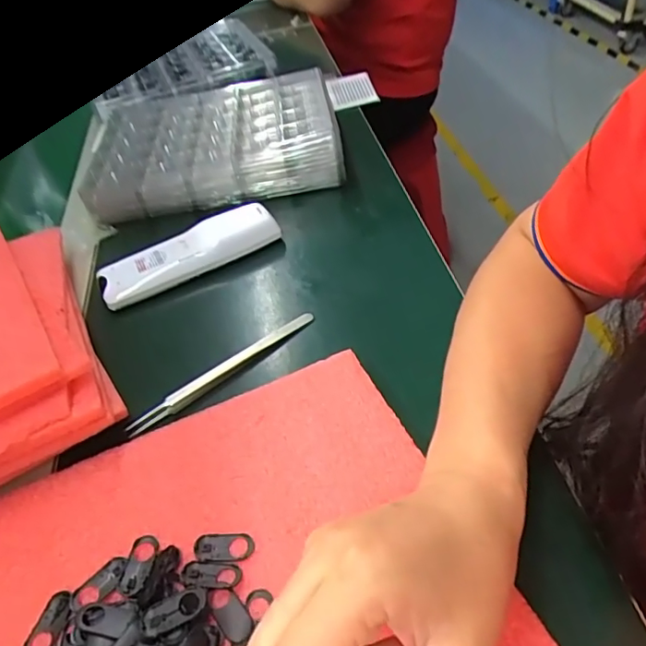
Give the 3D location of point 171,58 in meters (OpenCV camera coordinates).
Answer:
(-0.235, -0.409, 0.837)

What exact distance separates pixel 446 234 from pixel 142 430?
1.275 metres

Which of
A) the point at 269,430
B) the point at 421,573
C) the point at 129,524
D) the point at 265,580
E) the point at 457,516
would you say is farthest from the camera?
the point at 269,430

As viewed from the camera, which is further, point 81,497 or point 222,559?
point 81,497

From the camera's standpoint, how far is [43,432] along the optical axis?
31.4 cm

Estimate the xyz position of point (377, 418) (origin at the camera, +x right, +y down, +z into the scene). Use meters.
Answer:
(0.034, 0.059, 0.336)

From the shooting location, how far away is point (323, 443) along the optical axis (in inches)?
12.90

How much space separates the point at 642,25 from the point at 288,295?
2.595 metres

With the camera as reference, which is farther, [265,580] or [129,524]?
[129,524]

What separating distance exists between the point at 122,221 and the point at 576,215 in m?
0.425

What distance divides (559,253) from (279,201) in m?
0.302

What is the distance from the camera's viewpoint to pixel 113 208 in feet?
1.769

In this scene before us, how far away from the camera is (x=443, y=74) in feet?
3.824

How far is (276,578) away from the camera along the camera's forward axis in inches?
10.83

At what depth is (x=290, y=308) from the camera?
0.426 m

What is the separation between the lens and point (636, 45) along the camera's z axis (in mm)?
2271

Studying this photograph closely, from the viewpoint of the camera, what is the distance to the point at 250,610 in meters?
0.267

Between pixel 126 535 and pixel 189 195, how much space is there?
333mm

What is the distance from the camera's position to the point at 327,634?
0.178 m

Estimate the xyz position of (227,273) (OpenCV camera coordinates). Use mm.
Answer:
(-86, -44, 486)

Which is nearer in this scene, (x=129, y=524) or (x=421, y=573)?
(x=421, y=573)

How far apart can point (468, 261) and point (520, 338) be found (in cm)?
132.2

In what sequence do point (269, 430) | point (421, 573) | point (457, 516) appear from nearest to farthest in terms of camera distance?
point (421, 573) → point (457, 516) → point (269, 430)
